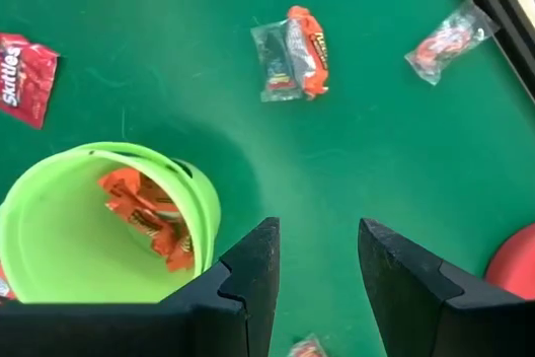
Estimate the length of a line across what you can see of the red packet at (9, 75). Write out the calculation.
Physical size ≈ 7.6 cm
Endpoints: (1, 109), (19, 36)
Apparent size = √((19 − 1)² + (109 − 36)²) = 75 px
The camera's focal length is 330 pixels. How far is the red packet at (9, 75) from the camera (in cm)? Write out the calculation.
Distance = focal length × physical size ÷ apparent size = 330 × 7.6 ÷ 75 = 33.4 cm
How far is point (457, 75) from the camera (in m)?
0.303
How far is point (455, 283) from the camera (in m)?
0.065
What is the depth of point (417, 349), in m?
0.068
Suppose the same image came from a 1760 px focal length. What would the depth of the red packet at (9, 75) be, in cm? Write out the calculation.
Distance = focal length × physical size ÷ apparent size = 1760 × 7.6 ÷ 75 = 178.3 cm
